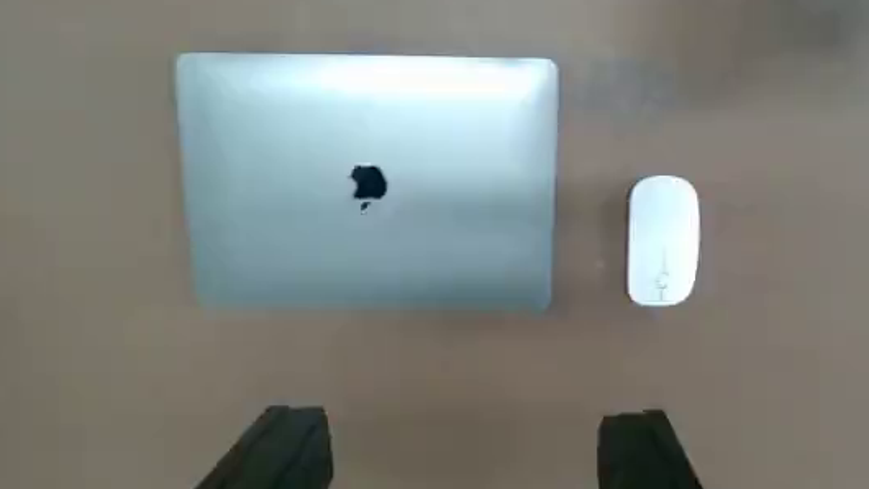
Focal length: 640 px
Planning a pinch grasp on the white mouse: how wide is it, in cm?
~6.2 cm
The white mouse, length end to end, in cm?
~11.1 cm
